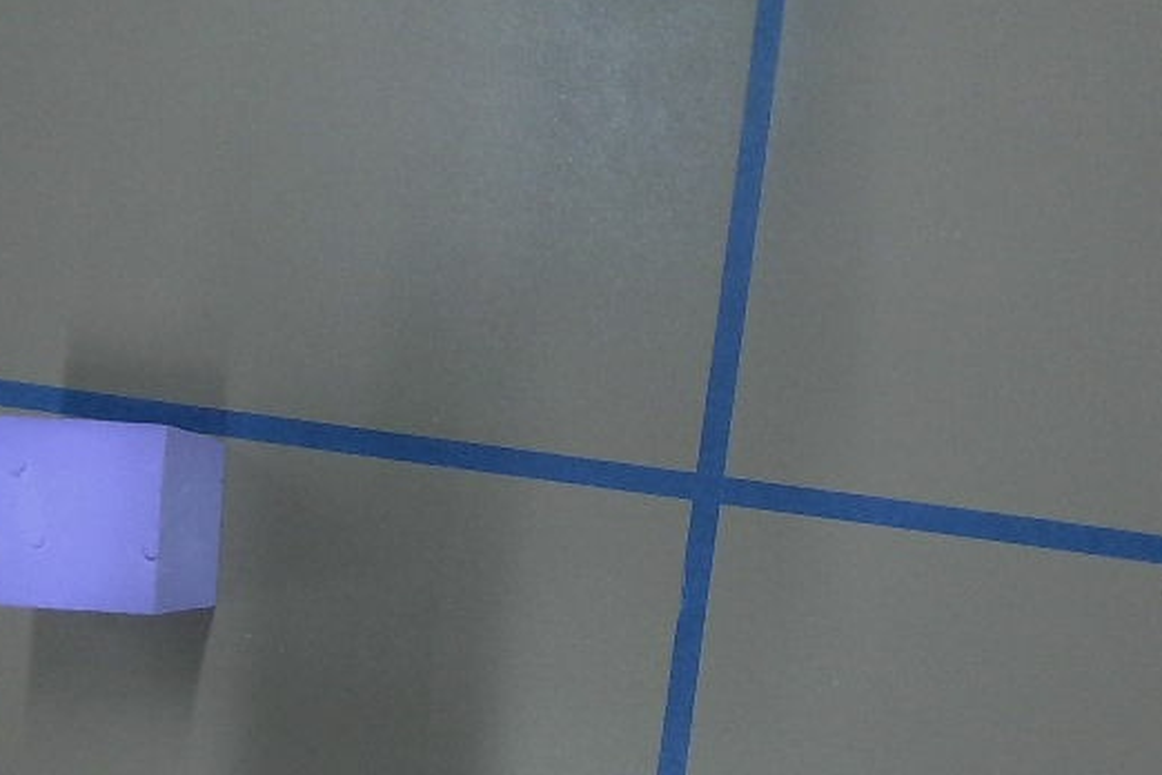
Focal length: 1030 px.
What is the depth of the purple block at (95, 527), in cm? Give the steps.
Physical size ≈ 5.9 cm
Endpoints: (90, 609), (103, 422)
Apparent size = √((103 - 90)² + (609 - 422)²) = 187 px
Depth = focal length × physical size / apparent size = 1030 × 5.9 / 187 = 32.5 cm
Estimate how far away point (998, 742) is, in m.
0.371
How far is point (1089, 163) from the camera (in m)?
0.381
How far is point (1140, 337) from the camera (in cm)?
37.7
